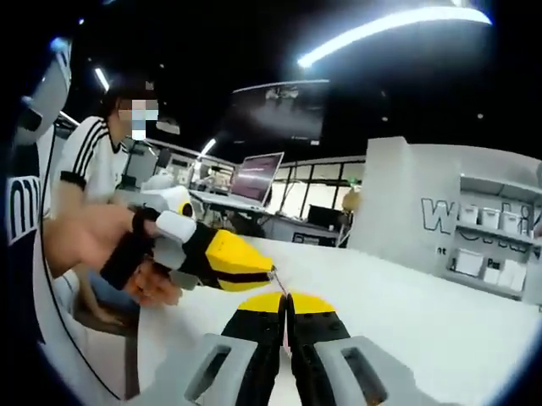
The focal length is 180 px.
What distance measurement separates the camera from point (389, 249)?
241.6 centimetres

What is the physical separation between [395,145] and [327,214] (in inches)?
78.75

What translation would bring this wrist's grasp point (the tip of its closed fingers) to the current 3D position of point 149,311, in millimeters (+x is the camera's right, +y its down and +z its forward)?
(-164, 61, 10)

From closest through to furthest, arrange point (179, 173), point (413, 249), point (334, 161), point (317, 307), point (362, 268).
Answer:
point (317, 307)
point (362, 268)
point (413, 249)
point (334, 161)
point (179, 173)

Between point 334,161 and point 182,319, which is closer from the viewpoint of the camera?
point 182,319

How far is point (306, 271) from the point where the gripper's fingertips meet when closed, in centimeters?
38.3

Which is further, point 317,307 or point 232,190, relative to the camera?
point 232,190

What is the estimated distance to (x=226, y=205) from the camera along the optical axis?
0.612 metres

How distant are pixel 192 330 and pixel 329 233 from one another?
110.26 inches

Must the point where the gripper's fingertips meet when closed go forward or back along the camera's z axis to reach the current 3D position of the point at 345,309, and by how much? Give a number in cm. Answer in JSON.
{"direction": "forward", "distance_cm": 15.8}

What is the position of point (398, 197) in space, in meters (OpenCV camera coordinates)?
(1.865, -0.217, 2.421)

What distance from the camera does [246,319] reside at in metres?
0.073

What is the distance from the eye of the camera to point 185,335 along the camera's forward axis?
131 millimetres

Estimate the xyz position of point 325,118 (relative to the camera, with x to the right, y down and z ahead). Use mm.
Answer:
(177, -375, 641)

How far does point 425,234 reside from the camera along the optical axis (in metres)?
2.049

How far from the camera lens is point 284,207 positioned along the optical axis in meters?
5.473

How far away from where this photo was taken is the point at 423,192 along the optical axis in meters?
2.168

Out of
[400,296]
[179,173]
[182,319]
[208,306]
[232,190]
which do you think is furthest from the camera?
[179,173]

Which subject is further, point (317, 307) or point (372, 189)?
point (372, 189)

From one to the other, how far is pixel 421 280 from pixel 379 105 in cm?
262.8

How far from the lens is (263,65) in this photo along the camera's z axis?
6.360 ft

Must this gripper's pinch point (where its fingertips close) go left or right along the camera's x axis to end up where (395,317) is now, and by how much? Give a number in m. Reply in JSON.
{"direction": "right", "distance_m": 0.217}

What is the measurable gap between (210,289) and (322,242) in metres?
2.625

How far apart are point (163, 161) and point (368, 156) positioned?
394.0 centimetres

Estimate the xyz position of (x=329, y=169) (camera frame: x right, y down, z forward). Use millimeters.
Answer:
(1247, -1101, 4544)

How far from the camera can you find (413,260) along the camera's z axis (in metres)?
2.108

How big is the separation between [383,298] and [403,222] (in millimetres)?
2608
